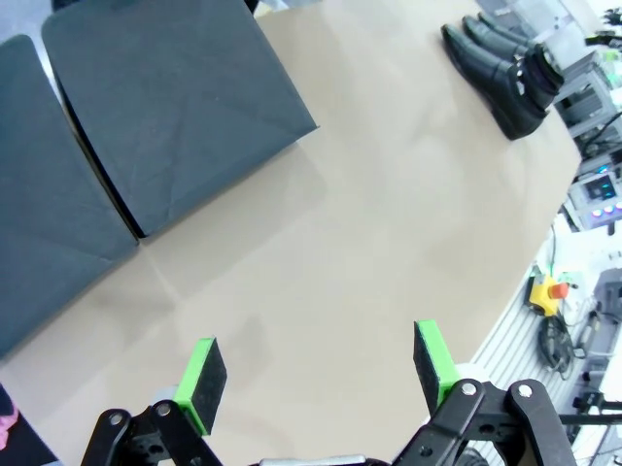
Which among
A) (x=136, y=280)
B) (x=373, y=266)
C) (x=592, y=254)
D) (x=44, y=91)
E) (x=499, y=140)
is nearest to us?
(x=44, y=91)

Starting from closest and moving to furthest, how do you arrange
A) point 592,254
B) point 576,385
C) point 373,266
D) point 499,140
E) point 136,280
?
1. point 136,280
2. point 373,266
3. point 499,140
4. point 592,254
5. point 576,385

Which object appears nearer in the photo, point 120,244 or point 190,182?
point 120,244

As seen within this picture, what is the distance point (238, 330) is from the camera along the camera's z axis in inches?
14.08

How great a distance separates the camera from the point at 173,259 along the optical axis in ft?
1.135

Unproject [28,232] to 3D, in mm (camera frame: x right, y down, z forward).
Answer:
(-241, -6, 229)

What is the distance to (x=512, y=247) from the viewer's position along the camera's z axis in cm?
55.0

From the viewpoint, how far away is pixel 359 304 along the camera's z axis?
1.366ft

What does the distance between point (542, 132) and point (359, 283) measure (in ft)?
2.088

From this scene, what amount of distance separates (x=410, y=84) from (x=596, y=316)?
949 mm

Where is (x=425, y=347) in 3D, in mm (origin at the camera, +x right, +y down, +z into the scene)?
(40, 38, 117)

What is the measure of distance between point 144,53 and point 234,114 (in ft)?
0.365

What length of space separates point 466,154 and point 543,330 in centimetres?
51.7

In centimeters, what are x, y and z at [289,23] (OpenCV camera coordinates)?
(-3.6, -32.7, 46.4)

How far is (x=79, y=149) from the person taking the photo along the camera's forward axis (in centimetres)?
25.0

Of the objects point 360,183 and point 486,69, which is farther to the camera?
point 486,69

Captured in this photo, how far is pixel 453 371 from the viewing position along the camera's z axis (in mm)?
99

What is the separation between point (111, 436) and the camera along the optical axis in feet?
0.251

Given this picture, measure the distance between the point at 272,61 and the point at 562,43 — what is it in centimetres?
327.3

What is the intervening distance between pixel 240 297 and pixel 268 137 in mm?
169

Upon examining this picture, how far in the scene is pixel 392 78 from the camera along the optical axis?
1.695 ft

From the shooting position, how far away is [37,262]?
23.3 cm
